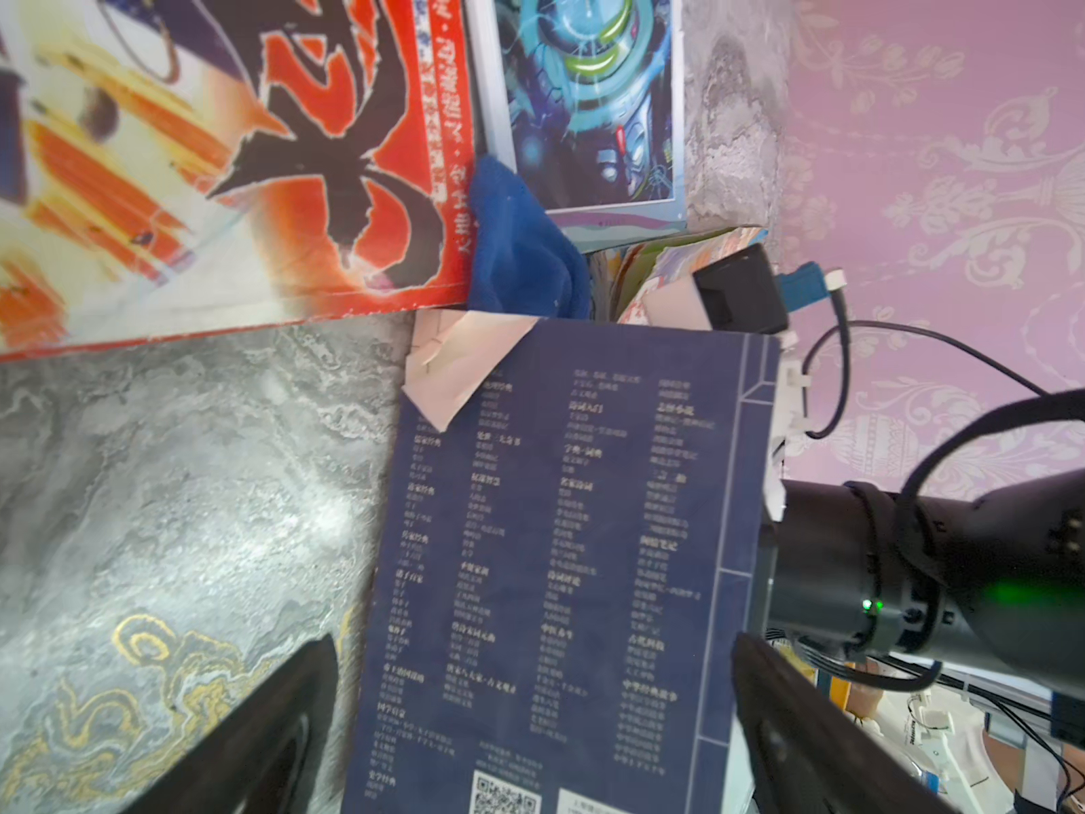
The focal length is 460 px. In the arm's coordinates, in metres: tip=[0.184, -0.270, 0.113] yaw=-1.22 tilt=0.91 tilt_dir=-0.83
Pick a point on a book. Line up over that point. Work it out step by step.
Book: pixel (569, 552)
Where the gripper would land: (315, 524)
Error right in the image ≈ 0.051 m
Error up in the image ≈ -0.007 m
Image right, in the arm's axes = (cos(yaw), sin(yaw)) = (cos(-1.22), sin(-1.22)) = (0.344, -0.939)
Image up, in the arm's axes = (-sin(yaw), cos(yaw)) = (0.939, 0.344)
Move = error right × image right + error up × image up = 0.051 × (0.344, -0.939) + (-0.007) × (0.939, 0.344) = (0.011, -0.050) m
Goal = tip + move = (0.184, -0.270) + (0.011, -0.050) = (0.195, -0.320) m
Distance to move = √(0.011² + (-0.050)²) = 0.051 m
Lined up to begin with (within 0.02 m)? 0.051 ≥ 0.02, so no
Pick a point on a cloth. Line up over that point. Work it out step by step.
Cloth: pixel (528, 267)
Where the gripper would land: (315, 524)
Error right in the image ≈ 0.085 m
Error up in the image ≈ 0.086 m
Image right, in the arm's axes = (cos(yaw), sin(yaw)) = (cos(-1.22), sin(-1.22)) = (0.344, -0.939)
Image up, in the arm's axes = (-sin(yaw), cos(yaw)) = (0.939, 0.344)
Move = error right × image right + error up × image up = 0.085 × (0.344, -0.939) + 0.086 × (0.939, 0.344) = (0.110, -0.050) m
Goal = tip + move = (0.184, -0.270) + (0.110, -0.050) = (0.294, -0.320) m
Distance to move = √(0.110² + (-0.050)²) = 0.121 m
Lined up to begin with (within 0.02 m)? 0.121 ≥ 0.02, so no
